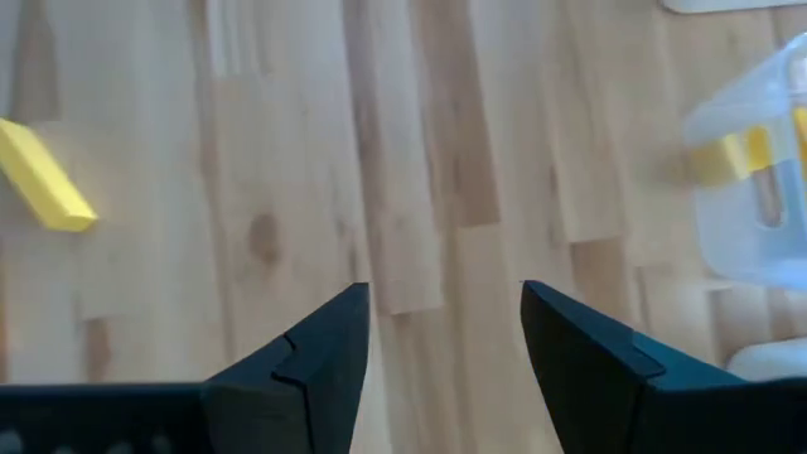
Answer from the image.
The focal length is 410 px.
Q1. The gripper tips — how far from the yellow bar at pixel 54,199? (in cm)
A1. 24.7

